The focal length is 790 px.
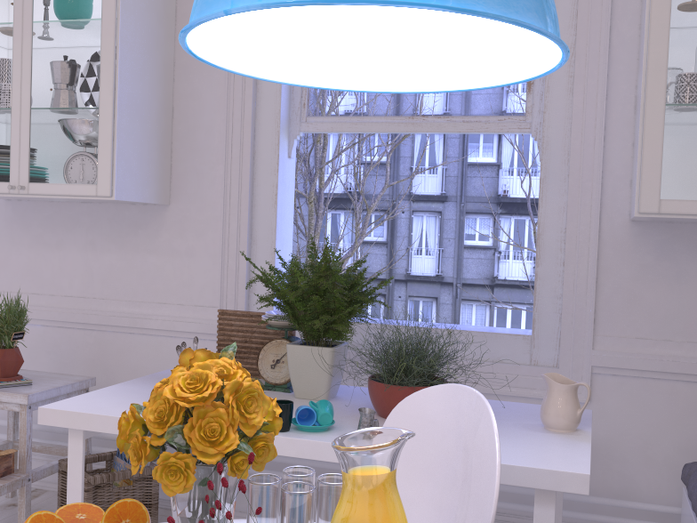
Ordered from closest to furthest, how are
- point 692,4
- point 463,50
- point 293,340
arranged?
point 463,50 < point 692,4 < point 293,340

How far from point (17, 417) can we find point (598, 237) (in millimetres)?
2408

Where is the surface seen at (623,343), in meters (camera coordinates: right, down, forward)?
(0.96, 0.29, 2.73)

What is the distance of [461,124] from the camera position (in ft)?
9.91

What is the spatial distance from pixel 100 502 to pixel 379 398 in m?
1.18

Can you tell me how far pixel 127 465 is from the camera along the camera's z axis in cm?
295

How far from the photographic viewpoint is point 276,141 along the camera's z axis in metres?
3.15

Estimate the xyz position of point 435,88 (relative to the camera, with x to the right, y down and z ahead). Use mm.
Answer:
(157, -312, 1424)

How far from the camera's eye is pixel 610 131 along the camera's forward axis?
2.73 metres

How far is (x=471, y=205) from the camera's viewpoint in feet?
20.4

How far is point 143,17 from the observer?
301 centimetres

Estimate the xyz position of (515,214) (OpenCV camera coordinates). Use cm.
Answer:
(130, -36, 612)

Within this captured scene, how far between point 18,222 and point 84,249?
14.0 inches

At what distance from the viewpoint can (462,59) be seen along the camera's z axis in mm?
1385

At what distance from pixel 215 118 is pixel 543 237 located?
138 cm

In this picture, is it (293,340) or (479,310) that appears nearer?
(293,340)

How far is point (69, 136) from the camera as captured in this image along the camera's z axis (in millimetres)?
2934

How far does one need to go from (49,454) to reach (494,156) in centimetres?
401

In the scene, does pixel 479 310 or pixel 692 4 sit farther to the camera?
pixel 479 310

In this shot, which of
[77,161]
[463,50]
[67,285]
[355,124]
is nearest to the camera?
[463,50]

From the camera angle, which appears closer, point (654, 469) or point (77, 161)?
point (654, 469)

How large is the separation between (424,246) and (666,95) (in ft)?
13.3

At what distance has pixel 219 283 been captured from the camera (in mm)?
3200
